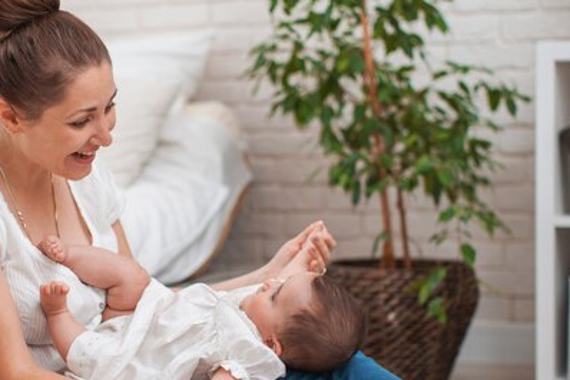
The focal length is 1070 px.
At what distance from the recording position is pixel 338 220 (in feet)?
10.7

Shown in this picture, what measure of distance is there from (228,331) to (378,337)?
111cm

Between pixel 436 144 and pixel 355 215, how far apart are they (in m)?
0.63

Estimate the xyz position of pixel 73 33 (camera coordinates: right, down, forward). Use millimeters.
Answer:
(-321, -237, 1617)

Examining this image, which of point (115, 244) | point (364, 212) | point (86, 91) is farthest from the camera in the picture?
point (364, 212)

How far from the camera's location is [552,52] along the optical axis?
2.62m

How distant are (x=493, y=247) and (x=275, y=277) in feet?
4.58

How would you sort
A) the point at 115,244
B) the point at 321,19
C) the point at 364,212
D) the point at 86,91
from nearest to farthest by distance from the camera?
1. the point at 86,91
2. the point at 115,244
3. the point at 321,19
4. the point at 364,212

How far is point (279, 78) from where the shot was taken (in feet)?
9.90

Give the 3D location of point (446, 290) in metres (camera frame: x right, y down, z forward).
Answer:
(0.40, 0.25, 2.70)

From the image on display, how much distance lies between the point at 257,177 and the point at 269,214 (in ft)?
0.41

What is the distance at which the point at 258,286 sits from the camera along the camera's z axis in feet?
5.97

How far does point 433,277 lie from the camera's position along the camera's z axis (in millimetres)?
2578

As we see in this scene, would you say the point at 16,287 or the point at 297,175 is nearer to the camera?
the point at 16,287

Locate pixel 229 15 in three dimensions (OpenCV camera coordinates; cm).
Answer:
(-17, -54, 335)

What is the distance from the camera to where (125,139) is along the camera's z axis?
2.87 m

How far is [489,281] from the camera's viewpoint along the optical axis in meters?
3.13

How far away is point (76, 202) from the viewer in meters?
1.87

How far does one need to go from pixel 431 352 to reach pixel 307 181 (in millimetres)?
615

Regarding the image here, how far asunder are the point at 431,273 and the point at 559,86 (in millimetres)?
561

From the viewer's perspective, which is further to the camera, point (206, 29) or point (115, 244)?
point (206, 29)

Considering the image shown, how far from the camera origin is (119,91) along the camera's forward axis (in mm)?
2927

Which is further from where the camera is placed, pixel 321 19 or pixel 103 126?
pixel 321 19
